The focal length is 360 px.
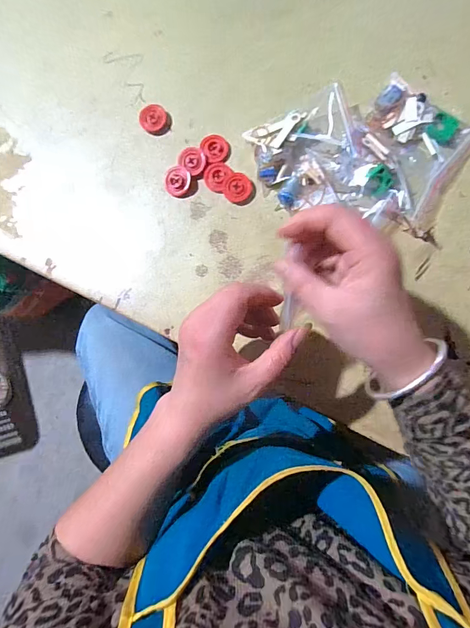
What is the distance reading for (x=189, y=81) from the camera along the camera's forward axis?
43.4cm

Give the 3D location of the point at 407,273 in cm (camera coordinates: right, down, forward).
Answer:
(18.5, -4.3, 39.0)

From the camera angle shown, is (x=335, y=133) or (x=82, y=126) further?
(x=82, y=126)

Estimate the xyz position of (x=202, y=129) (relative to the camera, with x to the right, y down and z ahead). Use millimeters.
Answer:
(-39, -220, 430)

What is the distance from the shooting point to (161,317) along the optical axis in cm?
41.5

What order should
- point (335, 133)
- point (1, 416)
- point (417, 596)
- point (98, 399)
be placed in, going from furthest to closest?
point (1, 416) → point (98, 399) → point (335, 133) → point (417, 596)

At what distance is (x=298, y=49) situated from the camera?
424 millimetres

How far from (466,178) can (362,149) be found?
11.6cm

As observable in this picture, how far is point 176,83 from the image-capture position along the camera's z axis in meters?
0.43

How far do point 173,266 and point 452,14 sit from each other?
413mm

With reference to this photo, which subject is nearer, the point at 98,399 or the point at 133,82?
the point at 133,82

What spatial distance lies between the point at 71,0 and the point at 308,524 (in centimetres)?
65.5

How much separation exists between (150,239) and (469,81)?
38.9cm

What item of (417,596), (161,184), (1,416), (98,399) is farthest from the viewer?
(1,416)

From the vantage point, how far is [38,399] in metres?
1.22

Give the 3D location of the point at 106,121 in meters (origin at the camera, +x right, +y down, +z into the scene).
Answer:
(-0.158, -0.237, 0.441)

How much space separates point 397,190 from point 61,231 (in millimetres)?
391

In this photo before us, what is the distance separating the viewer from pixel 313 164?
39.0 centimetres

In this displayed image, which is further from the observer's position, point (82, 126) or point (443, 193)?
point (82, 126)

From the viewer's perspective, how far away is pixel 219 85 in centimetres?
43.3

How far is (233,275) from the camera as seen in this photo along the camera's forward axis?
40.9 centimetres

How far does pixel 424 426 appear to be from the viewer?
280 mm

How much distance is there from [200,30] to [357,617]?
575 millimetres
